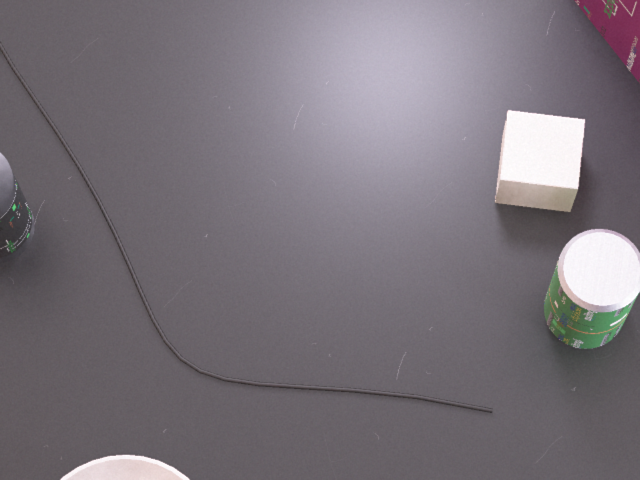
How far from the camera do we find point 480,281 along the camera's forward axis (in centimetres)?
168.7

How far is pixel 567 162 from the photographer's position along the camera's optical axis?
1652 millimetres

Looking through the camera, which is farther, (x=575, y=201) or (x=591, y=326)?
(x=575, y=201)

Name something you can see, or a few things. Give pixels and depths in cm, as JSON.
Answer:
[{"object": "can", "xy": [592, 288], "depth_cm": 155.8}]

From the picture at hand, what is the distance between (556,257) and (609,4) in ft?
0.697

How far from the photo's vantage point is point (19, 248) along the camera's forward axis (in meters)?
1.686

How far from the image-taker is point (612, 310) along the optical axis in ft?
5.106

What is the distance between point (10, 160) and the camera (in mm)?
1723

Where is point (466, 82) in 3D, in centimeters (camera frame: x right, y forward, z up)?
(12.4, 173.9, 13.3)

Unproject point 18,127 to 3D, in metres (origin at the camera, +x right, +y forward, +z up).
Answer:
(-0.254, 1.732, 0.095)

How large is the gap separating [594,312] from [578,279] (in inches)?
1.09

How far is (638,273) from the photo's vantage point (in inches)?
61.44

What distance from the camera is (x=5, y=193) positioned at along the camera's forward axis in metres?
1.584

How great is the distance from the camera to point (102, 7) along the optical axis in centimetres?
176.3

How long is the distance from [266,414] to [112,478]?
0.134 meters

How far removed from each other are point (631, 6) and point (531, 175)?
158 mm
